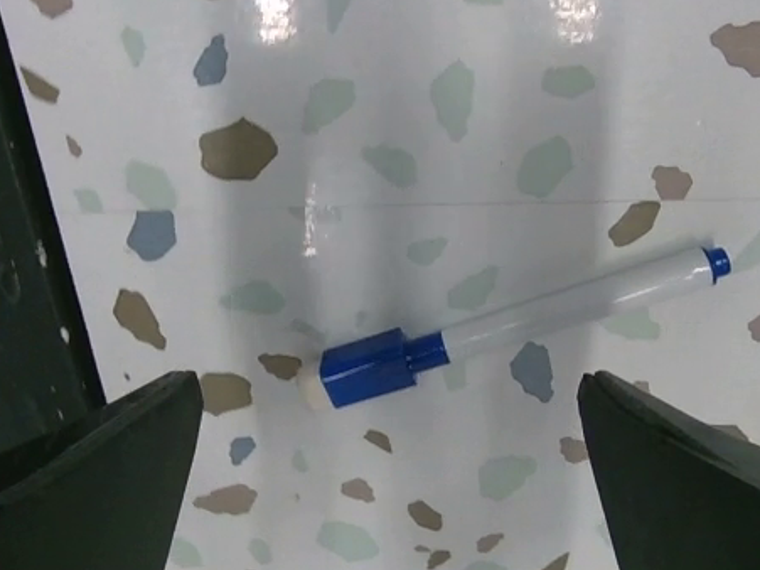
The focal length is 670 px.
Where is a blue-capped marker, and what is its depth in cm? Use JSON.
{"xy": [373, 366], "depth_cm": 17.2}
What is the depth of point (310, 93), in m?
0.15
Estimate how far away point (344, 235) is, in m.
0.17
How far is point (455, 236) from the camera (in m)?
0.17
